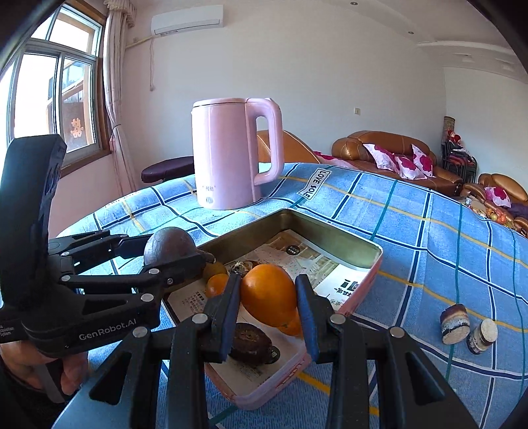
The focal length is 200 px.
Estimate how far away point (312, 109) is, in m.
2.077
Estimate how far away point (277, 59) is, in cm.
170.8
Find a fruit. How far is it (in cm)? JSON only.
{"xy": [268, 295], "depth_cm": 10.4}
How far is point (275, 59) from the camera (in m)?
1.707
